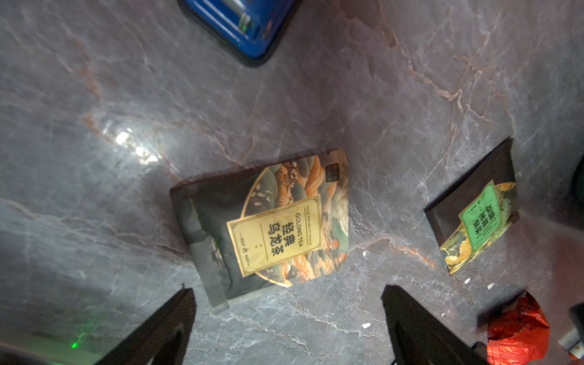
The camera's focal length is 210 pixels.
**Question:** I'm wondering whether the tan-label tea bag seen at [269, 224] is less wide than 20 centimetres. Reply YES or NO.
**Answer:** YES

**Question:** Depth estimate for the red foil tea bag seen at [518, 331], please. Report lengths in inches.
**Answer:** ~8.8 inches

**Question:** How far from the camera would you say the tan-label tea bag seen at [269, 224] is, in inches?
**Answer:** ~4.3 inches

